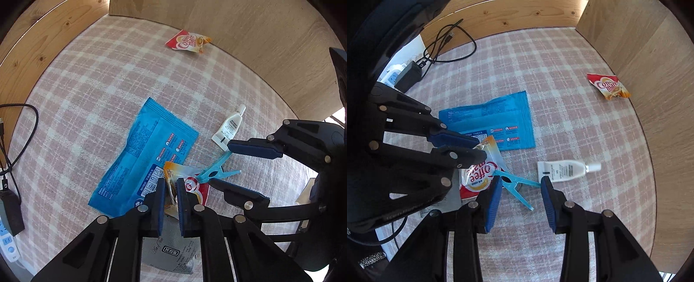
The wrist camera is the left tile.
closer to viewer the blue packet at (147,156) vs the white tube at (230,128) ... The blue packet.
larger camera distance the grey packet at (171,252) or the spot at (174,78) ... The spot at (174,78).
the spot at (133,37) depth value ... 16.6cm.
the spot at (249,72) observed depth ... 20.2cm.
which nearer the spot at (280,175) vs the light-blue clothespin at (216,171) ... The light-blue clothespin at (216,171).
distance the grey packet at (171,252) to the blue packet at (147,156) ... 12.7cm.
